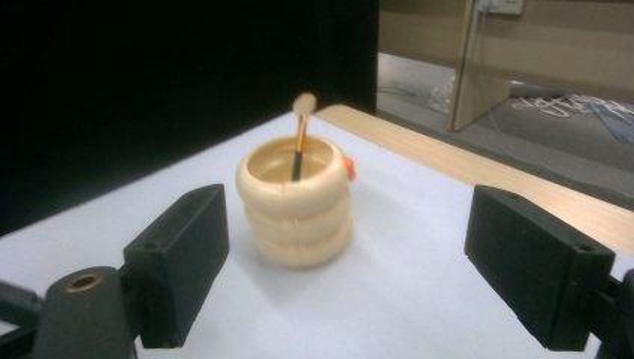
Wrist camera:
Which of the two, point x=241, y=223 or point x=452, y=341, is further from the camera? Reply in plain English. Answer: Between point x=241, y=223 and point x=452, y=341, the object deeper in the scene is point x=241, y=223.
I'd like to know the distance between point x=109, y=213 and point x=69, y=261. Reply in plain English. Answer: The segment joining point x=109, y=213 and point x=69, y=261 has a length of 77 millimetres.
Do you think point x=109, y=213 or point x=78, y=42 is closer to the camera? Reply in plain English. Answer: Comparing point x=109, y=213 with point x=78, y=42, the nearer to the camera is point x=109, y=213.
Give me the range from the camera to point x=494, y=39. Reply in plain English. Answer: From where the picture was taken, point x=494, y=39 is about 1463 millimetres away.
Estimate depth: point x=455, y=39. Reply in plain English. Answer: From the lens, point x=455, y=39 is about 1589 millimetres away.
